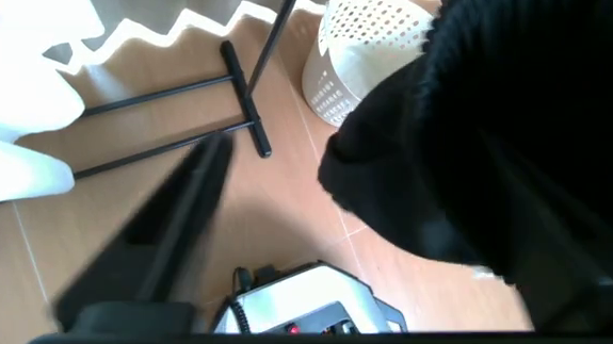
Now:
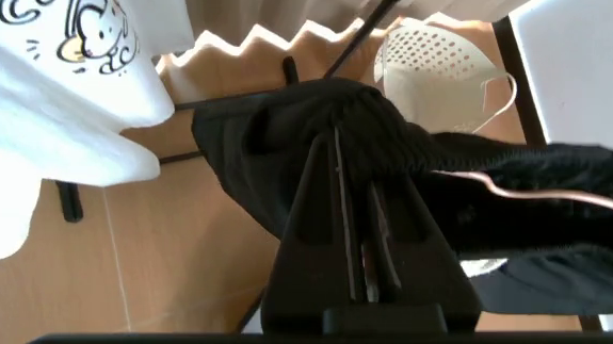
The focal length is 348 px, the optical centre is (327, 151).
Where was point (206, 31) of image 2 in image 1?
[127, 20]
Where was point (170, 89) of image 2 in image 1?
[86, 91]
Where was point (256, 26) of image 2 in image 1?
[184, 11]
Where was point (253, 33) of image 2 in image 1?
[181, 20]
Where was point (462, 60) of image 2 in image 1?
[411, 26]
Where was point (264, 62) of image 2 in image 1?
[200, 50]
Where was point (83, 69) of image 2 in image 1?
out of view
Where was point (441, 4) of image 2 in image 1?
out of view
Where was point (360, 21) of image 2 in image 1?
out of view
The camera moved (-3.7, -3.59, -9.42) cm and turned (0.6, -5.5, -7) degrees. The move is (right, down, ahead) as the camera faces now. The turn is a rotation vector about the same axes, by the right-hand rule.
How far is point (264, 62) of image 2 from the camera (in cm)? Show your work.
Match in image 1: (200, 50)
Lens distortion: small
Corrected for the turn = (200, 50) rotated by (-0.6, 5.5, 7) degrees = (249, 44)
Shift in y = 44 - 62 = -18 px
Pixels from centre = 44 - 151 = -107 px
Depth = (focal length × move down - pixels from centre × move ahead) / shift = (348 × (-3.59) - (-107) × (-9.42)) / (-18) = (-1249.32 - 1007.94) / (-18) = -2257.26 / (-18) = 125.4 cm
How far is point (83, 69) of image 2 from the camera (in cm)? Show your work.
Match in image 1: out of view, so can't triangulate
Depth by eye ≈ 44.6 cm
